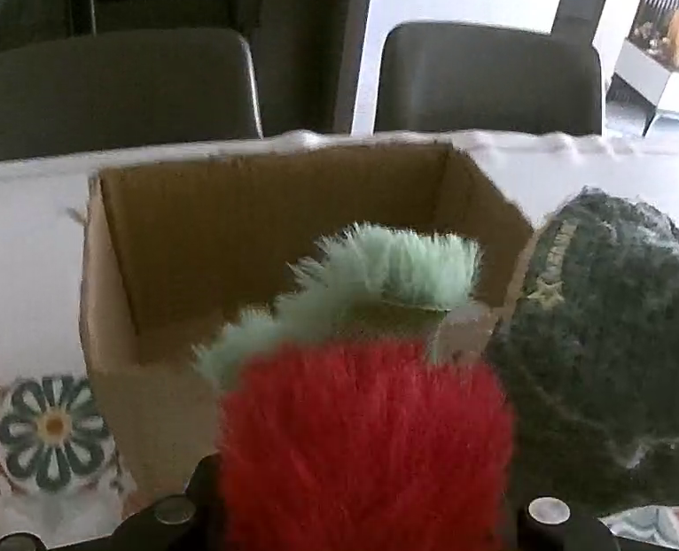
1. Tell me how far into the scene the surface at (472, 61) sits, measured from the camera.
679 millimetres
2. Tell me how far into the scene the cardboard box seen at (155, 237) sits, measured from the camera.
333 millimetres
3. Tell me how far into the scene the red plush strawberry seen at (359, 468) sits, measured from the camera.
75 millimetres
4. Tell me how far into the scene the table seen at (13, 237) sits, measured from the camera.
458 millimetres
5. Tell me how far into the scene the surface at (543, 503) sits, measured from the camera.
78 millimetres
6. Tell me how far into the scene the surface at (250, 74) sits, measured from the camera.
579 millimetres
